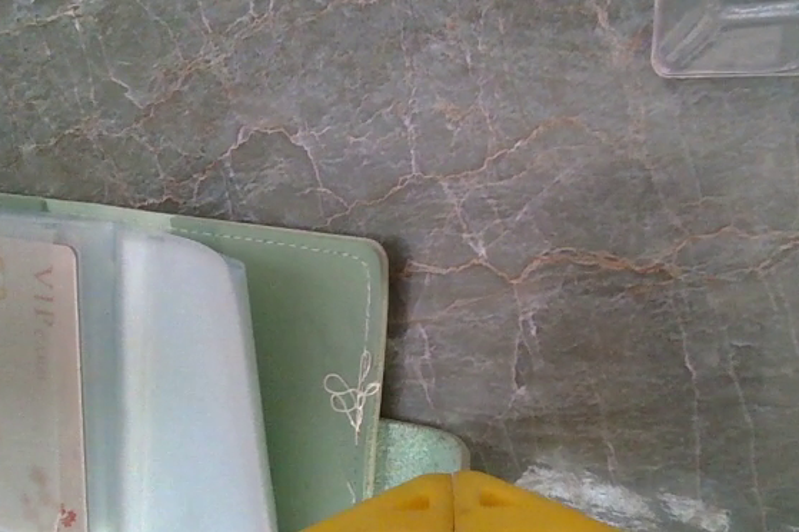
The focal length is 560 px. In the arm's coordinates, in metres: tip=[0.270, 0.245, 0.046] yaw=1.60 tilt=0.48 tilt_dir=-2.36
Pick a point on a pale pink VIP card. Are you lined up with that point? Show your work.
Pale pink VIP card: at (36, 378)
Where the gripper would land: (501, 433)
Offset right in the image ≈ -0.126 m
Offset up in the image ≈ 0.004 m
Image right, in the arm's axes = (cos(yaw), sin(yaw)) = (cos(1.60), sin(1.60)) = (-0.029, 1.000)
Image up, in the arm's axes = (-sin(yaw), cos(yaw)) = (-1.000, -0.029)
Move = offset right · image right + offset up · image up = -0.126 · (-0.029, 1.000) + 0.004 · (-1.000, -0.029) = (0.000, -0.126) m
Goal = tip + move = (0.270, 0.245) + (0.000, -0.126) = (0.270, 0.119) m
Distance to move = √(0.000² + (-0.126)²) = 0.126 m
Lined up (within 0.02 m)? 0.126 ≥ 0.02, so no
